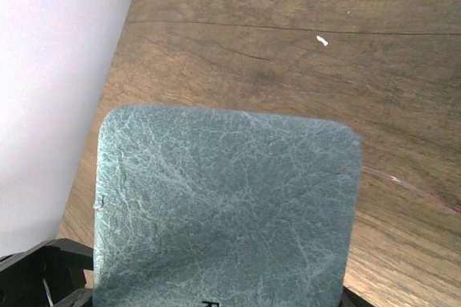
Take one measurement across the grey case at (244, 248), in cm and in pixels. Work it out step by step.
True size ~ 6.3 cm
Opposite edges: (95, 241), (346, 254)
Size in the image = sqrt((346 - 95)**2 + (254 - 241)**2) = 251 px
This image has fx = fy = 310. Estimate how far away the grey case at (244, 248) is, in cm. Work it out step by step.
Distance = focal length * true size / size in the image = 310 * 6.3 / 251 = 7.8 cm
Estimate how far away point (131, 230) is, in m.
0.08
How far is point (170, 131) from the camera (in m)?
0.08
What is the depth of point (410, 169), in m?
0.22
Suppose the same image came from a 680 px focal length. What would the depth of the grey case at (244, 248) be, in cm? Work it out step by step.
Distance = focal length * true size / size in the image = 680 * 6.3 / 251 = 17.1 cm
